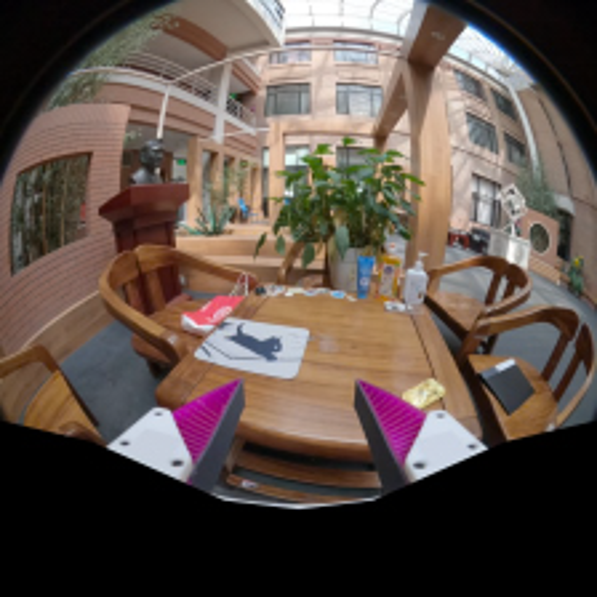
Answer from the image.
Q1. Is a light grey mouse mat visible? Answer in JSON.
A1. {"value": true}

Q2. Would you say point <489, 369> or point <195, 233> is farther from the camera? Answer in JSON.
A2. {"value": "point <195, 233>"}

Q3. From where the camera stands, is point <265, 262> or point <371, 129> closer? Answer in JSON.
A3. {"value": "point <265, 262>"}

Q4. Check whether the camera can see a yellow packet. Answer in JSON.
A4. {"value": true}

